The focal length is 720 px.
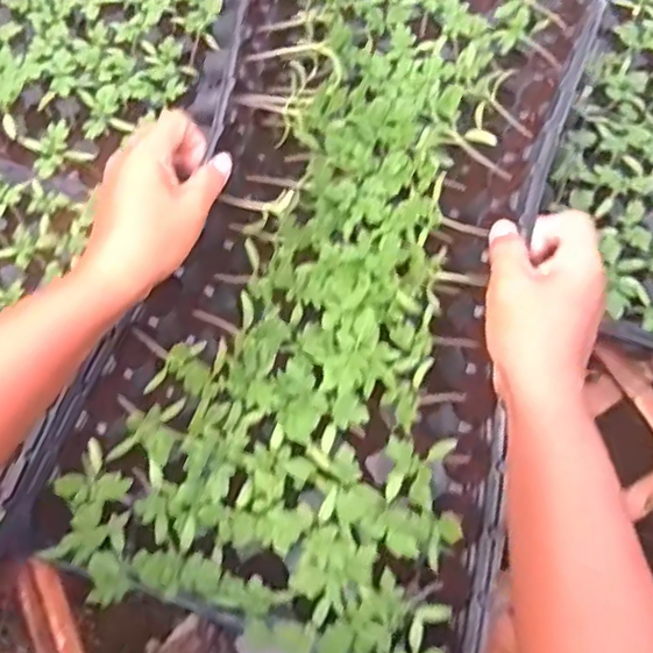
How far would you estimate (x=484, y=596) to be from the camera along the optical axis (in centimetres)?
42.9

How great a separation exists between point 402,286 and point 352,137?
0.351 ft

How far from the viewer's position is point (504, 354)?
401 millimetres

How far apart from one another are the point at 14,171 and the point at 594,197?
0.482 m

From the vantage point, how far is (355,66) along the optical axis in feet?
1.637

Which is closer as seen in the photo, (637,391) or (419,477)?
(419,477)

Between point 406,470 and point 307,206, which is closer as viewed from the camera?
point 406,470

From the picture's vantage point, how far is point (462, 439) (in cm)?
45.6

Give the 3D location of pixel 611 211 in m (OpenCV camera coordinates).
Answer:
(0.227, -0.097, 0.623)

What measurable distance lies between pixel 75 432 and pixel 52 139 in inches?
9.58

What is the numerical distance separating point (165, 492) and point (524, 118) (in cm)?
33.7

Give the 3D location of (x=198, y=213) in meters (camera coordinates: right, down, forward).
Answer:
(-0.074, -0.064, 0.392)

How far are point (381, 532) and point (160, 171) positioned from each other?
23.3 centimetres

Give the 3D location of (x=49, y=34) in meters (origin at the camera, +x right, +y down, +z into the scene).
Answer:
(-0.236, -0.248, 0.560)

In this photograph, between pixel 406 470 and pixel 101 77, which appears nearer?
pixel 406 470

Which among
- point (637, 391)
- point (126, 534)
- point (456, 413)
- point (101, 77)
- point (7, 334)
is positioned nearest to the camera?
point (7, 334)

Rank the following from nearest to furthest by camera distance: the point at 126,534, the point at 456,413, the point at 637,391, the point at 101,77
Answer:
the point at 126,534 → the point at 456,413 → the point at 101,77 → the point at 637,391

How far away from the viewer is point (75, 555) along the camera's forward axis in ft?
1.229

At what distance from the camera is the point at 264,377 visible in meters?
0.443

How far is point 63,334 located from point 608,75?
0.546 m

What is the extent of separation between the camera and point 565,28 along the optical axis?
50.5 cm

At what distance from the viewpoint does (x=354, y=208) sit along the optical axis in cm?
48.0

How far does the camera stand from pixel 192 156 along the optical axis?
0.419m
